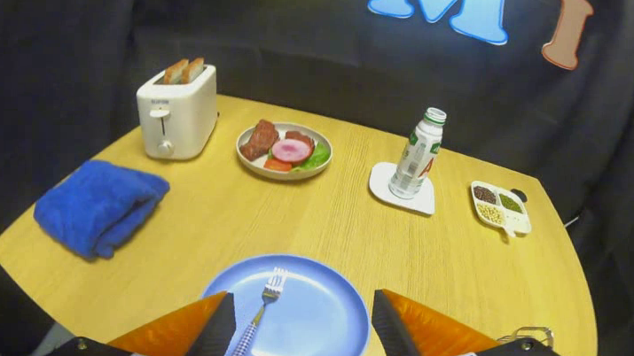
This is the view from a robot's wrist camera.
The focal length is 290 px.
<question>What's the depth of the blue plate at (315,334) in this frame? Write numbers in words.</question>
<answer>twenty-eight centimetres</answer>
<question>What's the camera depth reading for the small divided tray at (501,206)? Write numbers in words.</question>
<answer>fifty-two centimetres</answer>
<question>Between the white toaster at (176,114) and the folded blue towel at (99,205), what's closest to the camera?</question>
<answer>the folded blue towel</answer>
